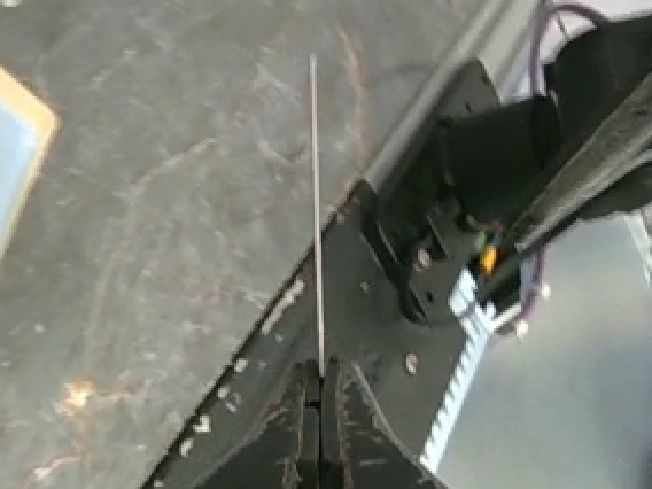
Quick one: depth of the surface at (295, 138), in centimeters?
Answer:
41.1 cm
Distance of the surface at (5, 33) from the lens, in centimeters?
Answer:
29.3 cm
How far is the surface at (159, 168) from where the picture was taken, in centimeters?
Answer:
33.6 cm
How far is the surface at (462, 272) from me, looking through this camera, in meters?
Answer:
0.491 m
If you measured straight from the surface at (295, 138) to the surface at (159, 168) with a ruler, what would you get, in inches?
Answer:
3.6 in
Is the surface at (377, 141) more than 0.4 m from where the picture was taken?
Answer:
yes
